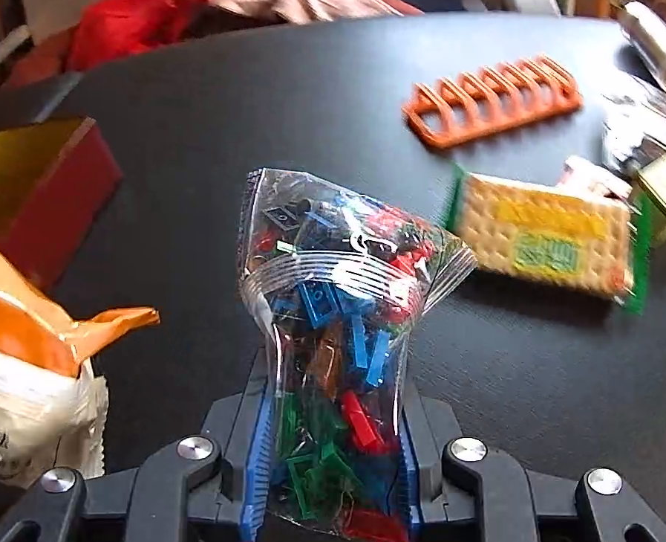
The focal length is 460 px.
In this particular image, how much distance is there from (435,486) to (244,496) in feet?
0.110

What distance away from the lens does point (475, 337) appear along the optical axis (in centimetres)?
20.6

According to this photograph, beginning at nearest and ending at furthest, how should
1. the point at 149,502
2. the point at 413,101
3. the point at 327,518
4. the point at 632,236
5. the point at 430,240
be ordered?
the point at 149,502
the point at 327,518
the point at 430,240
the point at 632,236
the point at 413,101

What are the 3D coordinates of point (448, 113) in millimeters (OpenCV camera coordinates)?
(79, -107, 293)

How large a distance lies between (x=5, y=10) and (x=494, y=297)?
59.00 inches

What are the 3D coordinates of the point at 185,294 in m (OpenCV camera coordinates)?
(-0.082, 0.014, 0.246)

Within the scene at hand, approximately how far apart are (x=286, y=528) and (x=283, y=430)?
3.73 inches

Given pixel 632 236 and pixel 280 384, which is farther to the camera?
pixel 632 236

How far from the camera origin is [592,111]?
0.296 meters

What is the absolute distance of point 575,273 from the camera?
0.192 m

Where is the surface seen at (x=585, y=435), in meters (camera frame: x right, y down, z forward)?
(0.108, 0.072, 0.167)

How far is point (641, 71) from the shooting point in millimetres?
325

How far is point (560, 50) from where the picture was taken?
357 millimetres

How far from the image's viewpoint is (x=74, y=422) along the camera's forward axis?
0.119 m

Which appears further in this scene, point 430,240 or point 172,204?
point 172,204

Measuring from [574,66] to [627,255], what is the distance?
0.242 m

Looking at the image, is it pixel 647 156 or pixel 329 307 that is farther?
pixel 647 156

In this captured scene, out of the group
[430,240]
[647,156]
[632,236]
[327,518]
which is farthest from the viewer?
[647,156]

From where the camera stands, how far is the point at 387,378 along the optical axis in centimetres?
9.5

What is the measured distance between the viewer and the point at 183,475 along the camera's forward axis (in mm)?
72

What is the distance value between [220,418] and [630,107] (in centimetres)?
32.5

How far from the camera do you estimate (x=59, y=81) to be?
50.2cm

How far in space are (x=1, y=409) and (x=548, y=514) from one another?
13.8 centimetres
